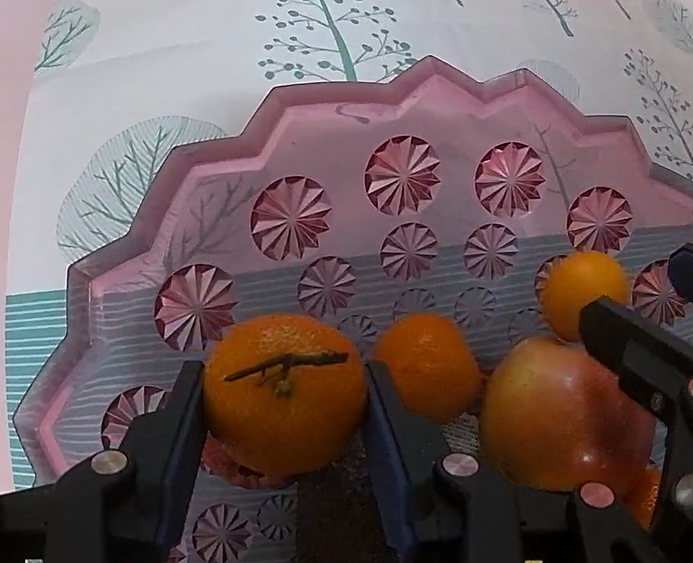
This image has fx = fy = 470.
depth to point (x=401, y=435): 9.0cm.
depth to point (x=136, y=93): 20.7cm.
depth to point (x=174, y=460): 7.9cm.
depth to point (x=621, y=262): 17.0cm.
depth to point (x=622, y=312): 11.1cm.
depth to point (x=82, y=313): 11.7cm.
